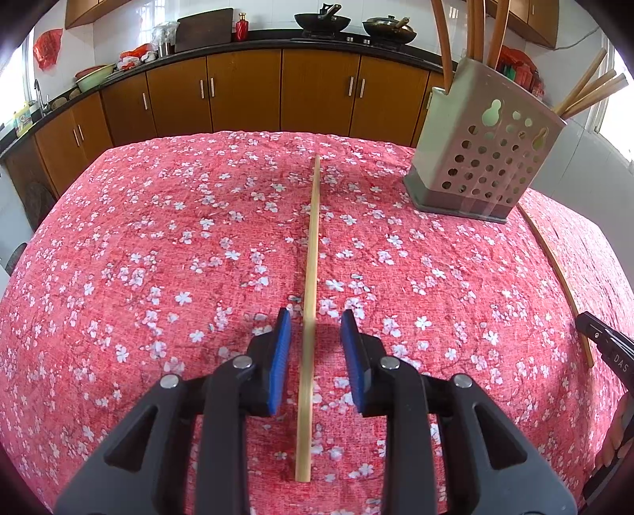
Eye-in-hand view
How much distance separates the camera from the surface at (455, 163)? The z-distance from the camera to the surface at (455, 163) is 17 centimetres.
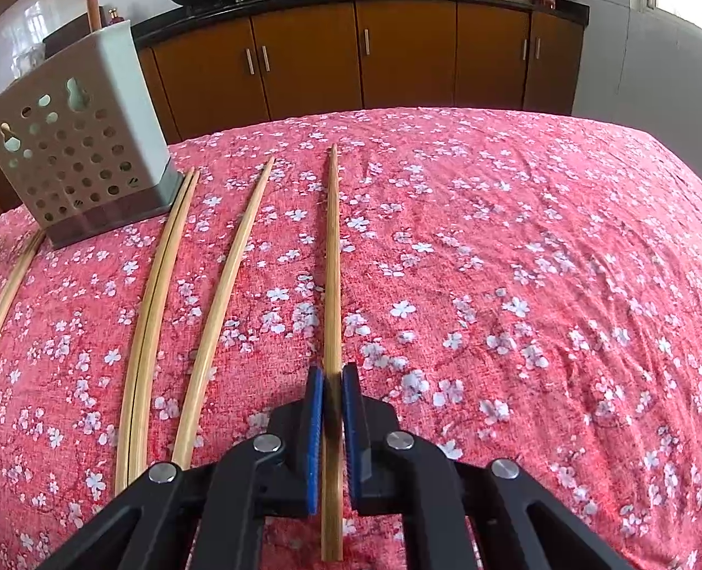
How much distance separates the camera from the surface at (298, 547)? The z-distance from the camera to the surface at (298, 547) is 9 centimetres.
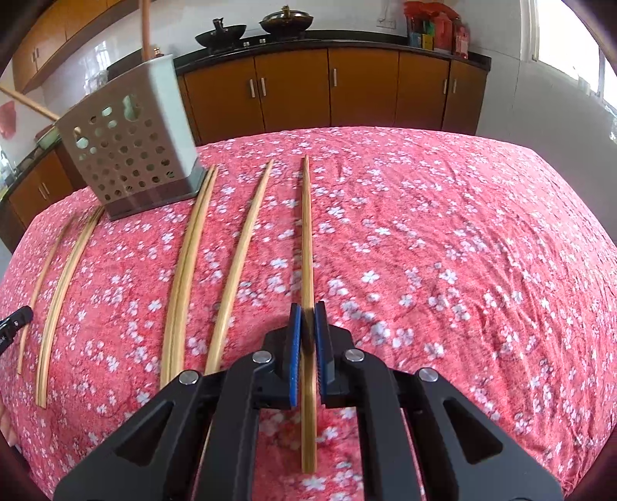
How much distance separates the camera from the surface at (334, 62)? The z-distance from the camera to the surface at (334, 62) is 96 centimetres.
